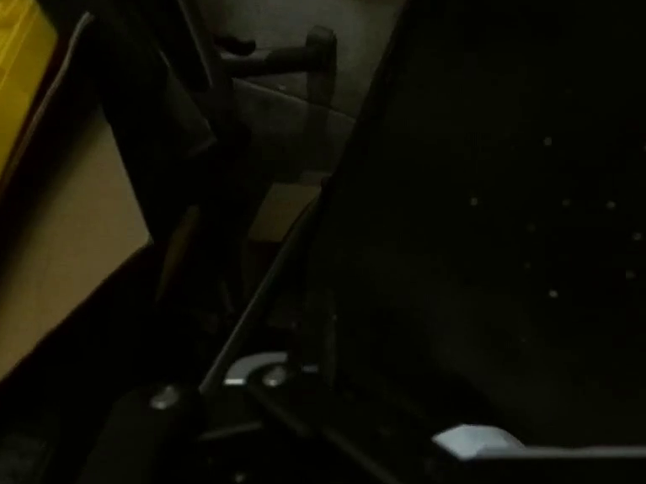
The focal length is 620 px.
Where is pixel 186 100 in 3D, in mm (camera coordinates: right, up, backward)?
(-140, 147, -658)

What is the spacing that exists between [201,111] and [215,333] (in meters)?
0.649

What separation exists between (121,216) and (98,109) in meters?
0.189

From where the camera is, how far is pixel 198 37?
0.806 m

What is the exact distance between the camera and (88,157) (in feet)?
1.756

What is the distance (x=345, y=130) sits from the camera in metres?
1.270

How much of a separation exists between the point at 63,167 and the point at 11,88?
0.077 m

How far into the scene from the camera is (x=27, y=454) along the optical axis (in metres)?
0.443

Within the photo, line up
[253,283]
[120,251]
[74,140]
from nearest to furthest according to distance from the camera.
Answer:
[120,251], [74,140], [253,283]

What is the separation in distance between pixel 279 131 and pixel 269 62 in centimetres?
19.2

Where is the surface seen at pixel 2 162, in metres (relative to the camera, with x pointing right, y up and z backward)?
(-0.250, 0.063, -0.516)

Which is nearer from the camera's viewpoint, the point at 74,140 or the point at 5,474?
the point at 5,474

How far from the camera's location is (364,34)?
1.180m

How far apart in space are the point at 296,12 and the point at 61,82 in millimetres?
722

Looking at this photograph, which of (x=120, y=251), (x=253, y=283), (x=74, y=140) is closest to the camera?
(x=120, y=251)

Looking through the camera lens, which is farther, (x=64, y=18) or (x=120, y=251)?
(x=64, y=18)

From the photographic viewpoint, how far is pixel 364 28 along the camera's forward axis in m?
1.176

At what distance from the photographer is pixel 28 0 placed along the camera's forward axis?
66.7cm

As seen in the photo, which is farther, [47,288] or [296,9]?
[296,9]

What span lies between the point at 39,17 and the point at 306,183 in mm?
587

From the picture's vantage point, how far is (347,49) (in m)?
1.202

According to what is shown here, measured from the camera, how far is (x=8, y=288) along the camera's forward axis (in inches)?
18.87

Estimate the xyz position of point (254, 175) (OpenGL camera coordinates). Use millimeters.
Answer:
(-146, 146, -1370)
